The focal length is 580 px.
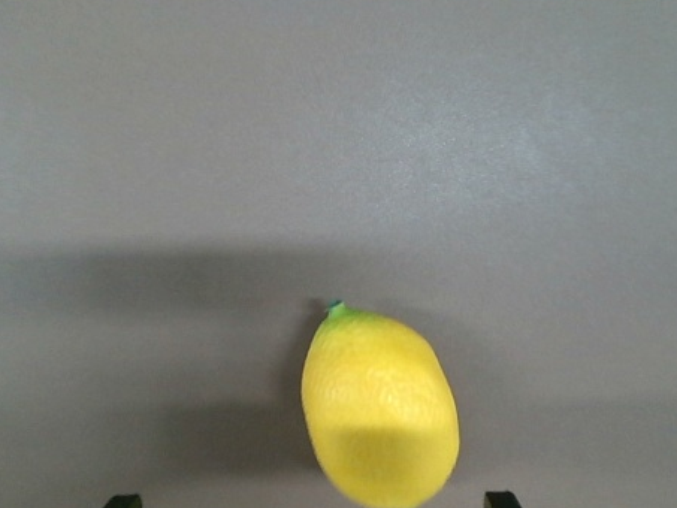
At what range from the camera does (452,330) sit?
0.846ft

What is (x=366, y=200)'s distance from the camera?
25.3 centimetres

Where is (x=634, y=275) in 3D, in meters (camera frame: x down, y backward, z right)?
(0.010, -0.253, 0.132)

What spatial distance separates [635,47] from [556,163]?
0.188ft

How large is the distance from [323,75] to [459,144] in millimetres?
64

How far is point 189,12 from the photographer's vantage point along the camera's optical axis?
0.247m

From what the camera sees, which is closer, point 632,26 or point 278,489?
point 632,26

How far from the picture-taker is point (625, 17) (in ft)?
0.797

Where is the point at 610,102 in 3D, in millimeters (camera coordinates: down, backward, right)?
(-64, -246, 116)

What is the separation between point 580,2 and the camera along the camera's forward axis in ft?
0.797

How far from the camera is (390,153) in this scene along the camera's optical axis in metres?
0.251

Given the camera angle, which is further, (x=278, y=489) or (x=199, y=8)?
(x=278, y=489)

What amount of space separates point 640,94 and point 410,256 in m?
0.119

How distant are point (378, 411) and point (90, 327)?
140 mm

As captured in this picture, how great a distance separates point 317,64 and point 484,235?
0.102m

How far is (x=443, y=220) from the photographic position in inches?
9.96

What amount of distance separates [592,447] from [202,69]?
0.799ft

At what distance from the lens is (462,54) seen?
24.6 cm

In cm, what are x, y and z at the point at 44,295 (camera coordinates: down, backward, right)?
(1.9, -26.1, -13.2)

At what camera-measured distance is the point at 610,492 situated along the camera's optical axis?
26.3 cm
